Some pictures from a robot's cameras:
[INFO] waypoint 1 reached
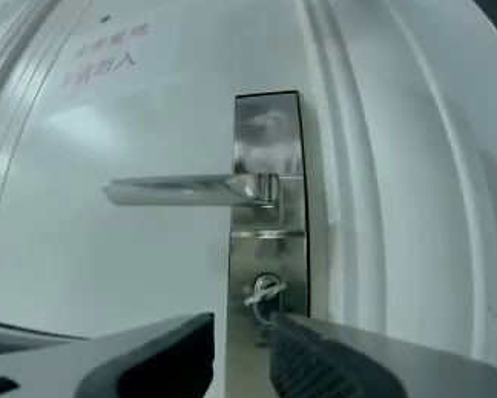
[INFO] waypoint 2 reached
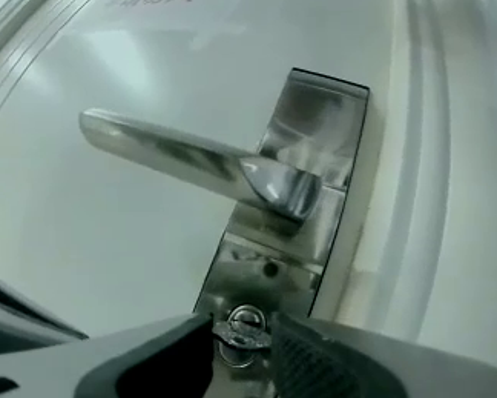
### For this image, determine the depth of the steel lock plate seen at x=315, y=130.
The steel lock plate seen at x=315, y=130 sits about 0.160 metres away.

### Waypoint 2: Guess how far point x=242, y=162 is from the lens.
The depth is 0.089 metres.

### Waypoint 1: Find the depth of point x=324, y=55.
Approximately 0.206 metres.

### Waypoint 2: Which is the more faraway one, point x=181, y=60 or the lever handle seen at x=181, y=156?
Looks like point x=181, y=60.

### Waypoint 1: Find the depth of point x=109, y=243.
0.224 metres from the camera.

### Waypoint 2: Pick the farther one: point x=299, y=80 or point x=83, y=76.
Point x=83, y=76, I'd say.

